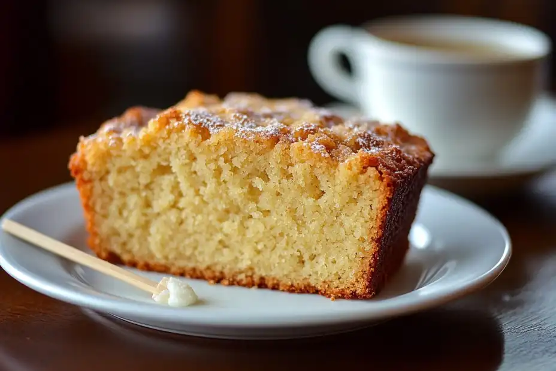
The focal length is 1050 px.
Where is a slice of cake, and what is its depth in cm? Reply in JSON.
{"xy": [252, 193], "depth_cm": 34.0}
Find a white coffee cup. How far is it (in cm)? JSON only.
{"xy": [437, 78], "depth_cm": 45.3}
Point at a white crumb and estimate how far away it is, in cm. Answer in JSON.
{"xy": [175, 293], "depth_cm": 31.8}
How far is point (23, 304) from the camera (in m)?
0.33
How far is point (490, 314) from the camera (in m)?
0.33
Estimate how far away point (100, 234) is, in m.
0.36
